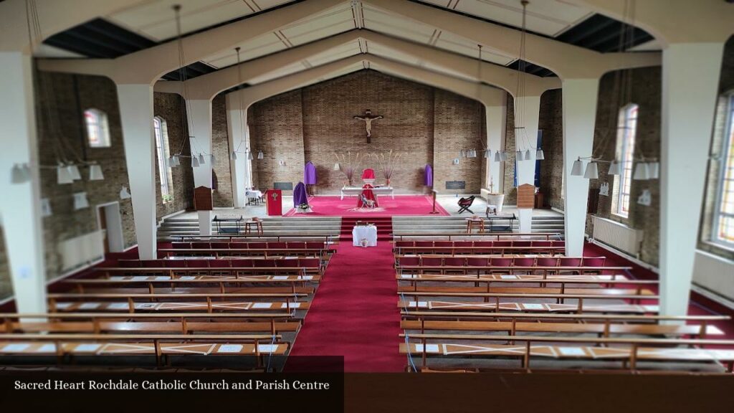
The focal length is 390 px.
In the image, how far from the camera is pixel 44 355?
2.55m

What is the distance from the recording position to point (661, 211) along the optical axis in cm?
243

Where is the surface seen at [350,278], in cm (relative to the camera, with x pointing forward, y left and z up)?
(934, 41, -174)

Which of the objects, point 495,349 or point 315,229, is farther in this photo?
point 315,229

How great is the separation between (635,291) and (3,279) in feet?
13.4

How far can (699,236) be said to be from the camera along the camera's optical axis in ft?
7.97

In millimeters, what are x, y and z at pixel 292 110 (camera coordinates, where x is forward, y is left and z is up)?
(21250, 4106, 5246)

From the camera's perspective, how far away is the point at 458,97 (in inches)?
821

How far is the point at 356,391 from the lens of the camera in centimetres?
227

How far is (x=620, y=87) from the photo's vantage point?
104 inches

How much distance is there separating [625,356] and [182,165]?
227 inches

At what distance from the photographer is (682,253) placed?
2.49m

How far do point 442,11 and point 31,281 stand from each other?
9.71 metres

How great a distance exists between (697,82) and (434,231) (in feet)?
40.9

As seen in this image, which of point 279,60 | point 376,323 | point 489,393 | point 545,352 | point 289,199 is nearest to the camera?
point 489,393

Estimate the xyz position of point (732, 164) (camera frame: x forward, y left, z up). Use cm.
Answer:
(228, -215, 25)

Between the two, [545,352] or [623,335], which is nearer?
[623,335]

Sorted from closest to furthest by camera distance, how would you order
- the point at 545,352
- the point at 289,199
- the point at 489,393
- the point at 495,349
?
the point at 489,393 < the point at 545,352 < the point at 495,349 < the point at 289,199

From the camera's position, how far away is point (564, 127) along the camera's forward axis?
5.58 m

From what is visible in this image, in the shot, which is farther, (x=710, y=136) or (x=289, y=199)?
(x=289, y=199)

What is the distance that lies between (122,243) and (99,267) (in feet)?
0.80

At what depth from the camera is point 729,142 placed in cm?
234

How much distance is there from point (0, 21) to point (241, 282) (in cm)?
586
